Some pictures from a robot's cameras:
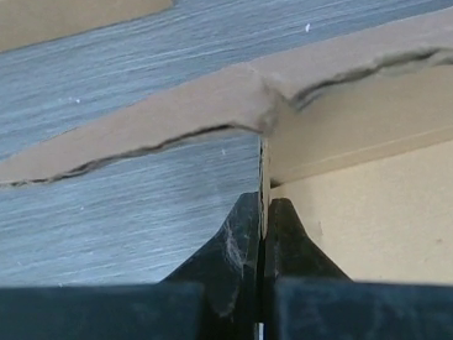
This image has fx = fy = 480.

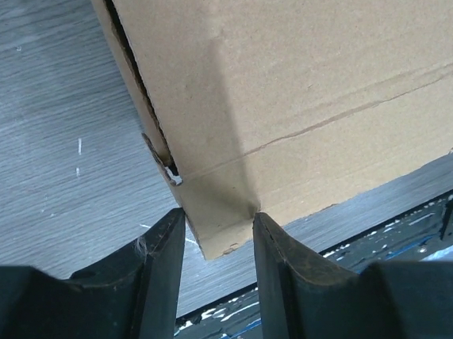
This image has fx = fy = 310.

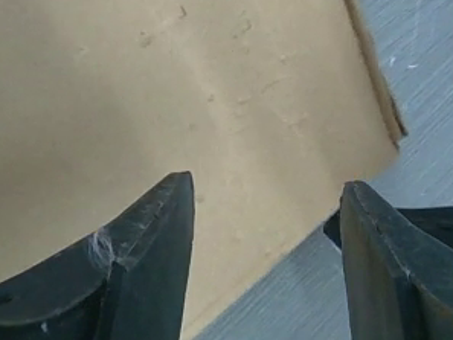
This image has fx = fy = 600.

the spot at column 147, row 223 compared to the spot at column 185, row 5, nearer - The spot at column 147, row 223
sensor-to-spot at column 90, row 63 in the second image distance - 16.5 centimeters
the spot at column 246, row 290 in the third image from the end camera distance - 8.1 centimeters
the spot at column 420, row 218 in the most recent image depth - 24.9 centimeters
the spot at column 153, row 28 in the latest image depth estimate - 17.7 centimeters
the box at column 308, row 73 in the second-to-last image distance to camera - 11.9 centimeters
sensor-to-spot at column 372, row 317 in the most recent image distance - 10.2 centimeters
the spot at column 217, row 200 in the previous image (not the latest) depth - 13.2 centimeters
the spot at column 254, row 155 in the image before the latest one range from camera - 12.8 centimeters
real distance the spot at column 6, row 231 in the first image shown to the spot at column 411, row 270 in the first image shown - 30.4 centimeters
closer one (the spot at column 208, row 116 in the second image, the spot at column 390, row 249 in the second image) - The spot at column 208, row 116 in the second image
